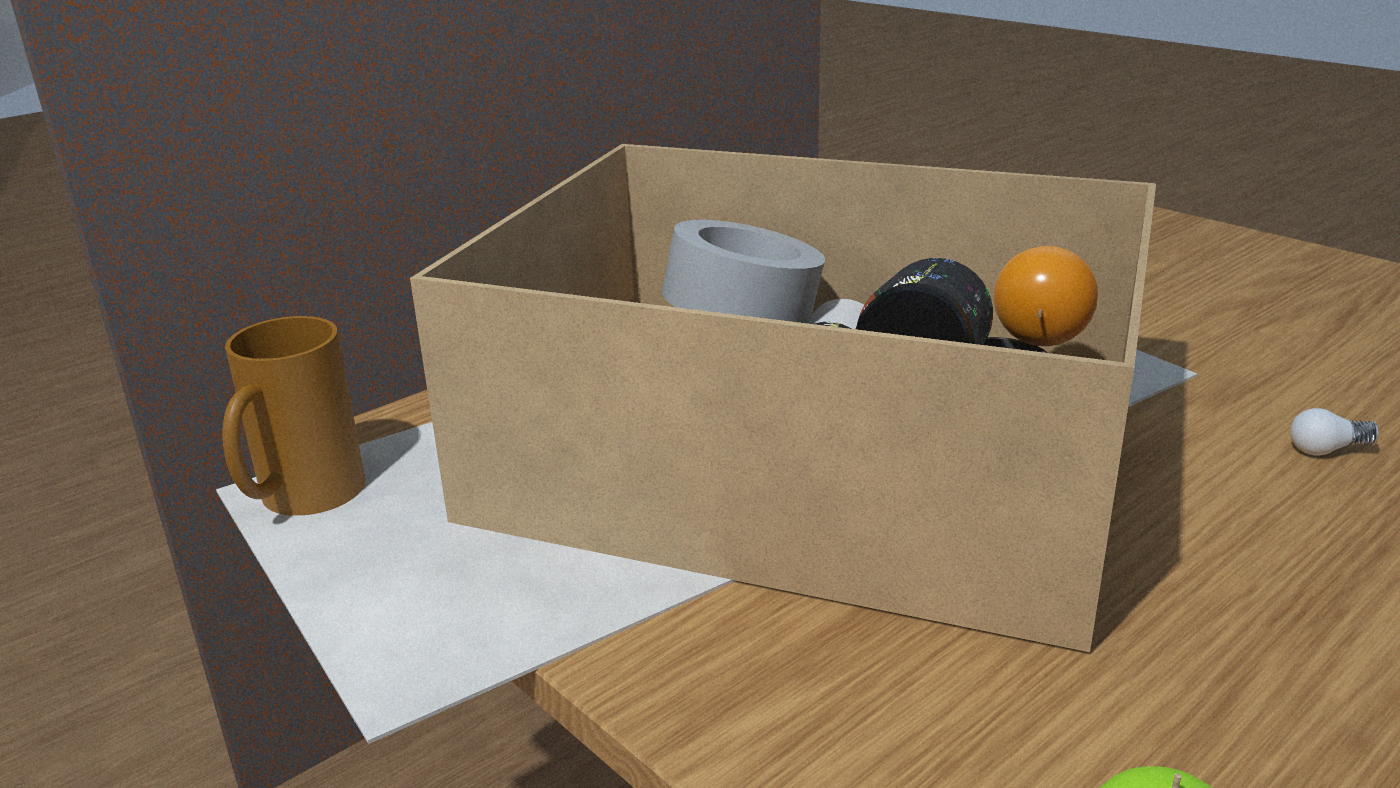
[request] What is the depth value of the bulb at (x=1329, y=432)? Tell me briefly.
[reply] The depth is 0.785 meters.
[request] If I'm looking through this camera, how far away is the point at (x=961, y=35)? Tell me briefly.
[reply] That's 5.315 meters.
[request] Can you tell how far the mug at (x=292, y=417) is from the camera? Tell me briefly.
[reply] It's roughly 0.739 meters from the lens.
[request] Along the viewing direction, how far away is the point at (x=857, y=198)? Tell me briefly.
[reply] Approximately 0.873 meters.
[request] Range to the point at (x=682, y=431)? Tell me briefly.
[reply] 0.659 meters or so.
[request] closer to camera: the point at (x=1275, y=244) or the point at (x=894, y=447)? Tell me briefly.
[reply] the point at (x=894, y=447)
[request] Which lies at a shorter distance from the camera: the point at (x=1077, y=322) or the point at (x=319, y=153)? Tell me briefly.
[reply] The point at (x=1077, y=322) is in front.
